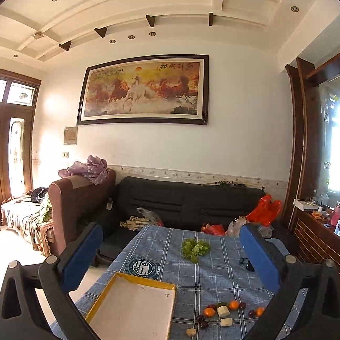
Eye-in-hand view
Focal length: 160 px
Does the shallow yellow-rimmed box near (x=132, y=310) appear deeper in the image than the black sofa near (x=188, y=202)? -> No
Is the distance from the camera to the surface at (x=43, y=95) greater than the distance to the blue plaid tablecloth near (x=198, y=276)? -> Yes
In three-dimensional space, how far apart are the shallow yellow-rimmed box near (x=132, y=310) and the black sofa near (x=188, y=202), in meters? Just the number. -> 1.432
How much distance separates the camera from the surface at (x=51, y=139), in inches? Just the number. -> 90.6
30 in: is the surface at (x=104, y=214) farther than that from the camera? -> Yes
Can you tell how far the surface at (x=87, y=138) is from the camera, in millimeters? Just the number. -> 2181
